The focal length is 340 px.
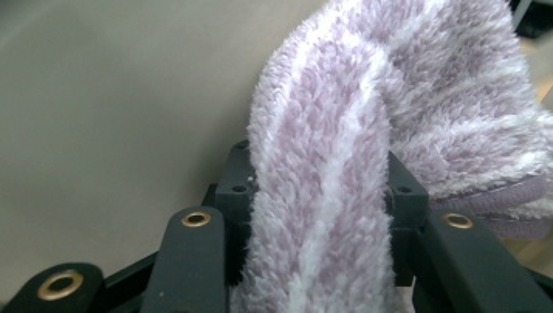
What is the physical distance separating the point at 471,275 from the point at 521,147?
0.052m

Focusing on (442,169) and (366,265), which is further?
(442,169)

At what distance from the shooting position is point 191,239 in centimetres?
6.3

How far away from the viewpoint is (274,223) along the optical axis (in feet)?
0.226

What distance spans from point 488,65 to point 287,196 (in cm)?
6.7

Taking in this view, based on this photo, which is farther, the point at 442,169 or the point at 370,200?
the point at 442,169

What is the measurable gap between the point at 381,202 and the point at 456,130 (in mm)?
38

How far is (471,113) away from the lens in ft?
0.301

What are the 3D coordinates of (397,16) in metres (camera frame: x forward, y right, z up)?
(0.080, 0.029, 0.034)

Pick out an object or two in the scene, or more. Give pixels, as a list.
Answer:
- fluffy purple-and-white striped cloth (415, 70)

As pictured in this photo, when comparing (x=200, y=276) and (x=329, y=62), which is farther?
(x=329, y=62)

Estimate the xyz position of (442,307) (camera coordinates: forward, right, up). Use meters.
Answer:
(0.063, 0.032, -0.029)

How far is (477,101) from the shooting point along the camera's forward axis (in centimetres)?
9.1

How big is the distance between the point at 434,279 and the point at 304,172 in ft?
0.107

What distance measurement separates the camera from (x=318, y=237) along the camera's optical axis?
0.066 m

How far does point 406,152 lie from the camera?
9.6 cm

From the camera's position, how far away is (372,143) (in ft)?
0.232

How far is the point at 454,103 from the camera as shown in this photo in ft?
0.304
